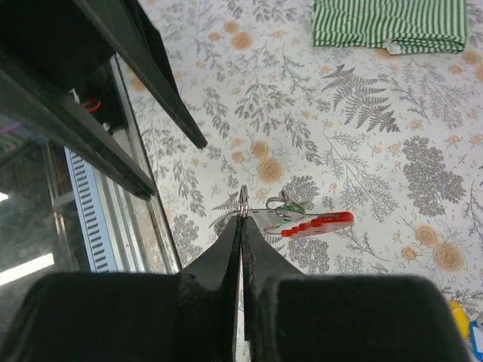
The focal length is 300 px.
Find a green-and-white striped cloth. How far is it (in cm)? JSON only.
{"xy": [404, 26], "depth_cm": 51.3}
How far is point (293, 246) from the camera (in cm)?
44.2
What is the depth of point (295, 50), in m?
0.538
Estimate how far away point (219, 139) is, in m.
0.499
